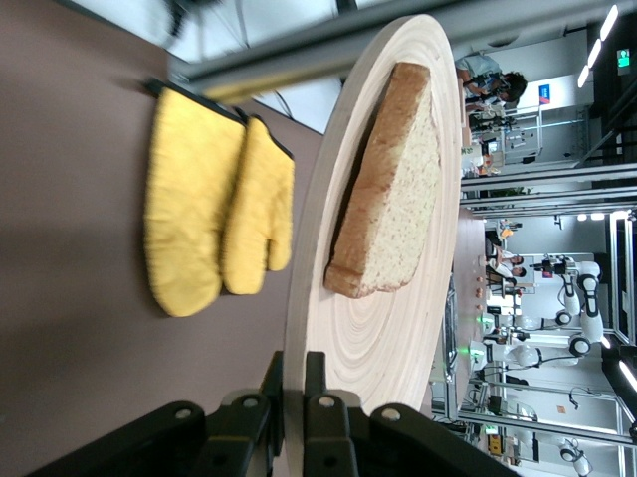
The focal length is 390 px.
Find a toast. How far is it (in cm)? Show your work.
Position in the image: (392, 189)
Opposite edges: (360, 297), (429, 88)
Size in pixels = √((429 - 360)² + (297 - 88)²) = 220 px
Real size ≈ 10.8 cm
Depth = focal length · real size / size in pixels = 390 · 10.8 / 220 = 19.1 cm
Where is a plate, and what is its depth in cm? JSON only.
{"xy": [384, 337], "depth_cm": 28.0}
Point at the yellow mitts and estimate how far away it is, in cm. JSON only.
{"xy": [214, 208], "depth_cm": 43.5}
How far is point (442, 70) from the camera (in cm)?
24.4
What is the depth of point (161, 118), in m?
0.37
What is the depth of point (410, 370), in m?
0.33
